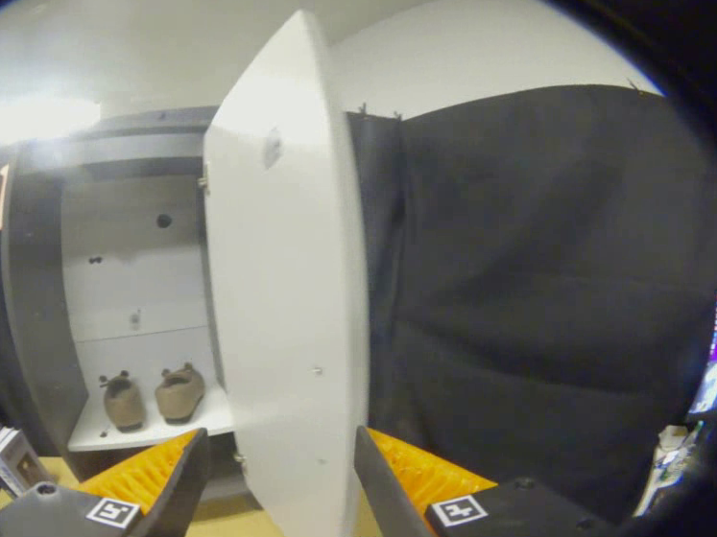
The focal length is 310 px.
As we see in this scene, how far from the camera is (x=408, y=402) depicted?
3.791 feet

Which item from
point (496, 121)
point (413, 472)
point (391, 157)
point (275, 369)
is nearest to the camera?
point (413, 472)

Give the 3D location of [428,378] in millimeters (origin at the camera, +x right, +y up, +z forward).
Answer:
(272, -445, 1070)

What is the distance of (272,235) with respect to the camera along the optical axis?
263mm

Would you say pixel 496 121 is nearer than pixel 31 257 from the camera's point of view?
No

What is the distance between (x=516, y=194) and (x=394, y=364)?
869 mm

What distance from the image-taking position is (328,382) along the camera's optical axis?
0.677 feet

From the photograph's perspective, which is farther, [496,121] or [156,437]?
[496,121]

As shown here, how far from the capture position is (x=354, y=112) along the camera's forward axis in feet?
3.713

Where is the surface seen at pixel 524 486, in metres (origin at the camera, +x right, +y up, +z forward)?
(0.060, -0.074, 0.066)

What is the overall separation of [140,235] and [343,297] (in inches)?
26.94

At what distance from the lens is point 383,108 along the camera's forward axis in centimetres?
118.6

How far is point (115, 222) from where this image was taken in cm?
59.0

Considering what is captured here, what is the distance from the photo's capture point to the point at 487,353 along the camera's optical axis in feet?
2.930

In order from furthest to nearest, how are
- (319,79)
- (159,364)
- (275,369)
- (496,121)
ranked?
(496,121) > (159,364) > (275,369) > (319,79)

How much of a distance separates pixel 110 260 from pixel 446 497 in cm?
80.4

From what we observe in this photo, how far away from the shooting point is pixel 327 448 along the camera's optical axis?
209mm

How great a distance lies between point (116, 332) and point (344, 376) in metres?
0.685

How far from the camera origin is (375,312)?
1.168 metres

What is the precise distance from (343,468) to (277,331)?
0.484 feet

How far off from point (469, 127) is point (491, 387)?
97.0 cm

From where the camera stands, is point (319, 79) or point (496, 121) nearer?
point (319, 79)

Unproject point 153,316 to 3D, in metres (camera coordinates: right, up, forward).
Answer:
(-0.491, -0.123, 0.633)
